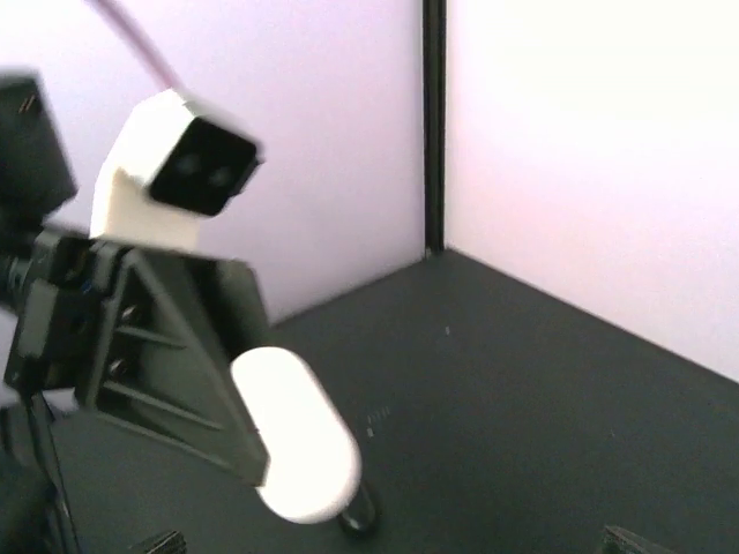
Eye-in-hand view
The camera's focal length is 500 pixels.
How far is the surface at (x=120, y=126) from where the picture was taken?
629 millimeters
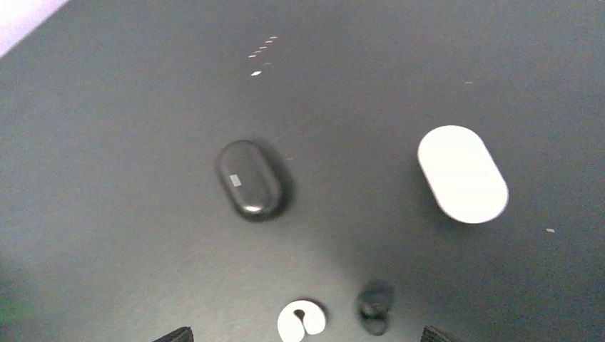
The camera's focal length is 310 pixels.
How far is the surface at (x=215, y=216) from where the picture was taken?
236 millimeters
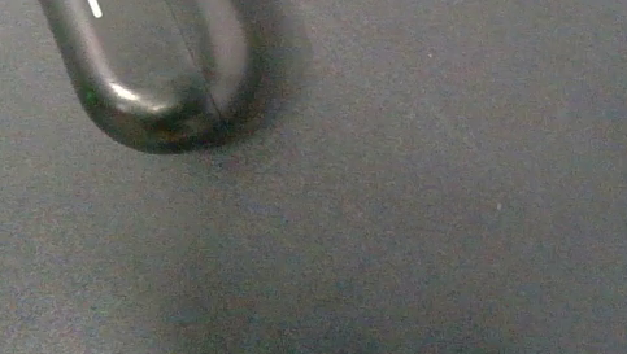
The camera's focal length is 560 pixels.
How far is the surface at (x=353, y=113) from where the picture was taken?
127 millimeters
